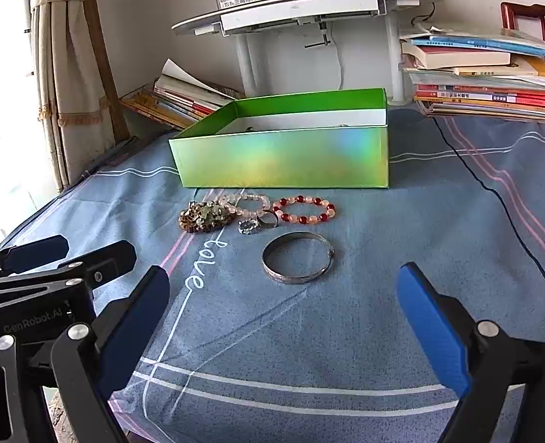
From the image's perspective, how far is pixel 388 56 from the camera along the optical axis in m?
0.598

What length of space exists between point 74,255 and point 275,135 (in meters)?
0.284

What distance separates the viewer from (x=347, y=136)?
29.7cm

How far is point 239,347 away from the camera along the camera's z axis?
0.631ft

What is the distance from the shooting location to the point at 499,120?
1.319 ft

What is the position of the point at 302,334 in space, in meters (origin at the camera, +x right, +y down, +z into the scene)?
(0.019, 0.076, 0.192)

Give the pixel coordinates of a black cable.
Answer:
(504, 207)

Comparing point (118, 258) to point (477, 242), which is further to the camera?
point (477, 242)

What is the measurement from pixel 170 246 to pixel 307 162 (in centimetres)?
17.3

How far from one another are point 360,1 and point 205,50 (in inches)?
19.00

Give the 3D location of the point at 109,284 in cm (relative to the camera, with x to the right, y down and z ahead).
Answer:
(-15.8, 6.5, 26.3)

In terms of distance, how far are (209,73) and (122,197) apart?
46.7 centimetres

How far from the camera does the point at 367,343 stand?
0.575ft

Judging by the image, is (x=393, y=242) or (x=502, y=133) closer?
(x=393, y=242)

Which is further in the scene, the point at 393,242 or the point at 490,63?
the point at 490,63

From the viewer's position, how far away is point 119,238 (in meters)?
0.330

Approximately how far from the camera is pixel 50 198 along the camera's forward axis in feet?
1.742

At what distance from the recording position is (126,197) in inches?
16.66
